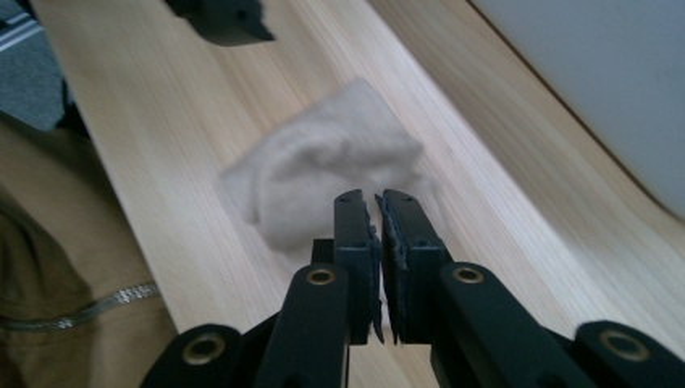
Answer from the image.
farther from camera (the spot at pixel (669,217) vs the spot at pixel (666,80)) ... The spot at pixel (669,217)
nearest pick (the spot at pixel (267,76), the spot at pixel (251,26)) ... The spot at pixel (251,26)
the spot at pixel (666,80) to the spot at pixel (669,217) dist ... 0.073 meters
distance between the spot at pixel (267,76) and the spot at pixel (251,26) ... 0.104 meters
